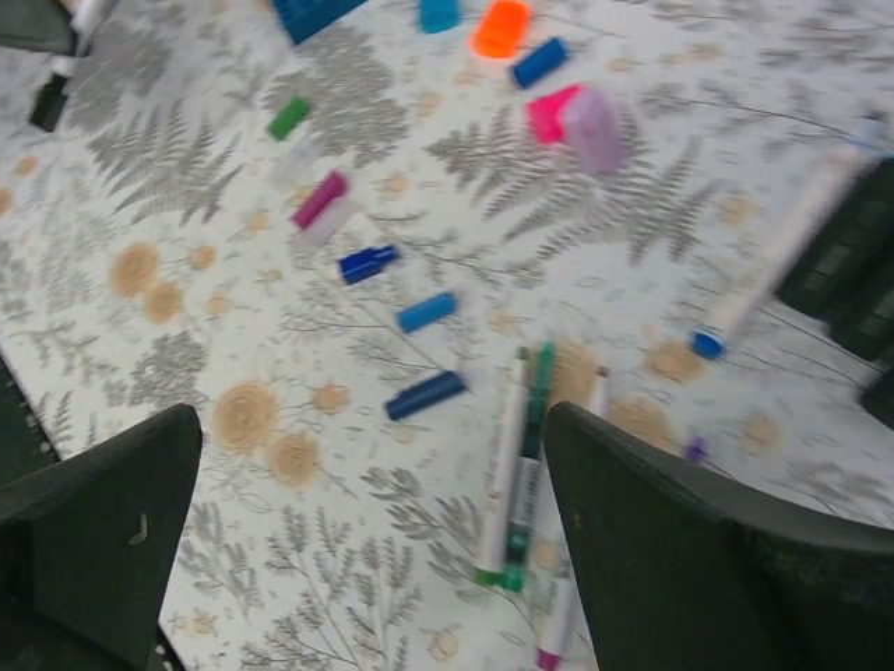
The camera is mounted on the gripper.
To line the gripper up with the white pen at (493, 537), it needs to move 54 millimetres right.
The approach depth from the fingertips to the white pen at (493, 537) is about 24 millimetres.
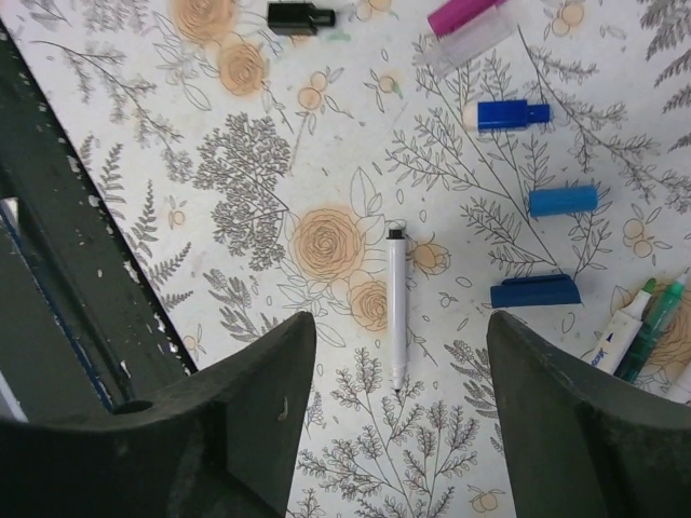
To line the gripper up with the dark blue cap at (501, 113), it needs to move 47 millimetres right.
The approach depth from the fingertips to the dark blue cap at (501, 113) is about 112 millimetres.
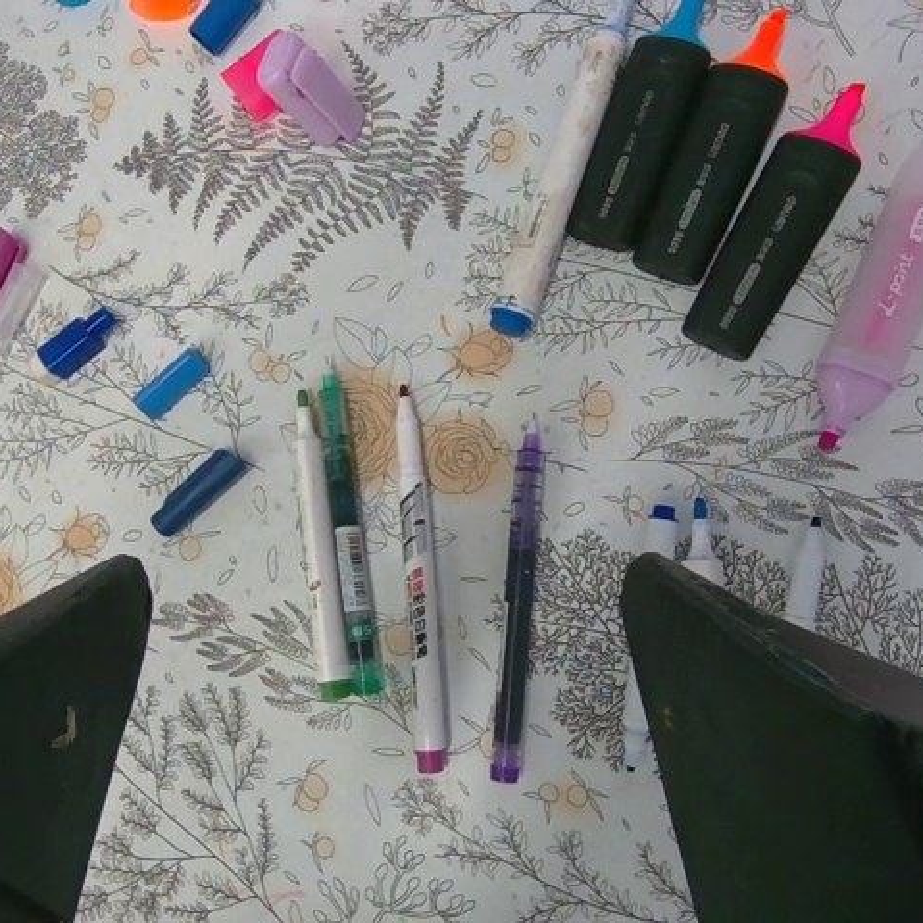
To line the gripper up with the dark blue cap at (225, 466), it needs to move 60 millimetres left.
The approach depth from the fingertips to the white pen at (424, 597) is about 68 millimetres.
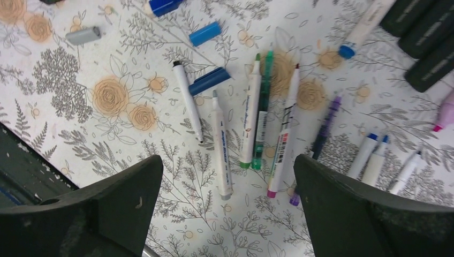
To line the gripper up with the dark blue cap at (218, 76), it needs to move 10 millimetres left.
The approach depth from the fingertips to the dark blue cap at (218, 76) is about 102 millimetres.
